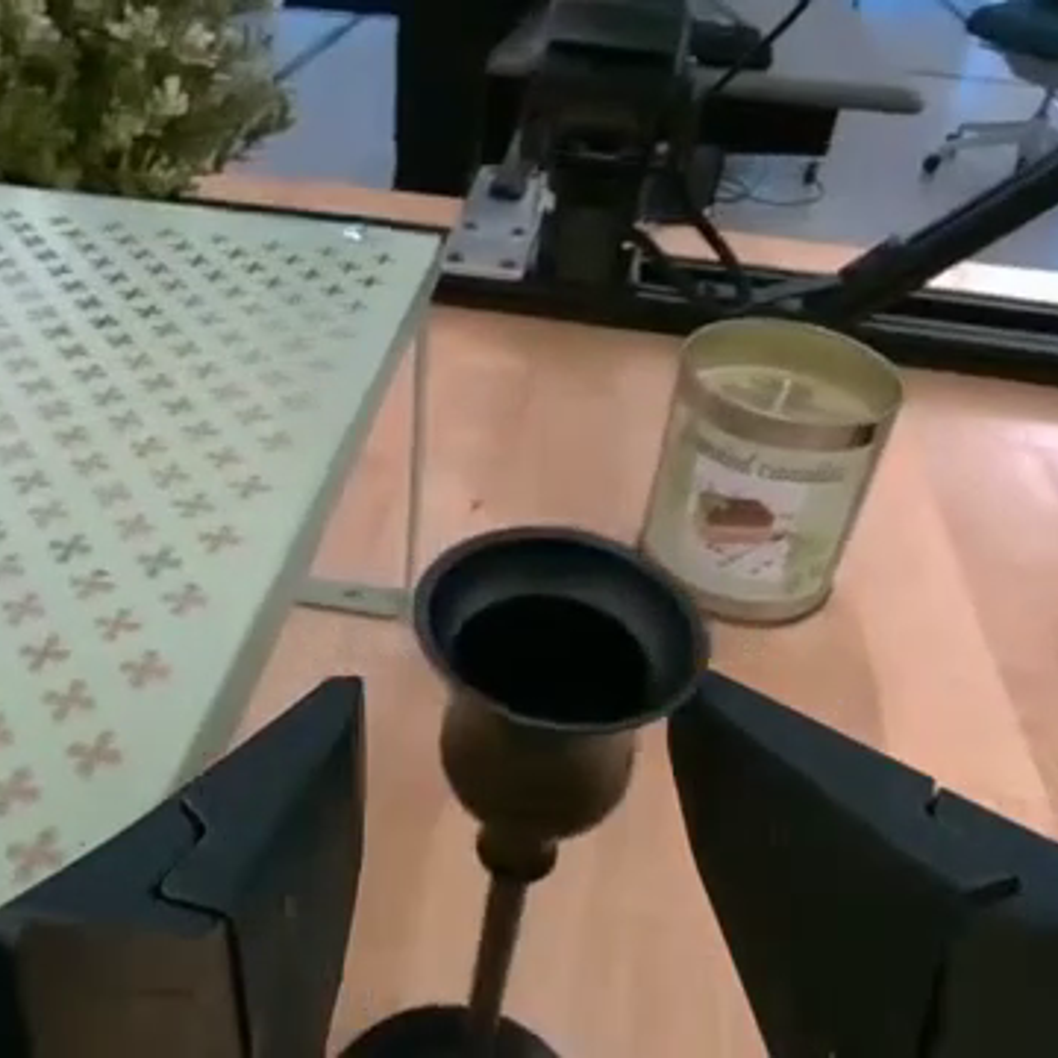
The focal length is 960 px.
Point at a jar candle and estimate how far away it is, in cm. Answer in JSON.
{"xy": [789, 395], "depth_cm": 33.9}
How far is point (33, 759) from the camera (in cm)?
12.8
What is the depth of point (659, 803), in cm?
29.4
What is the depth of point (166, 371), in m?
0.21
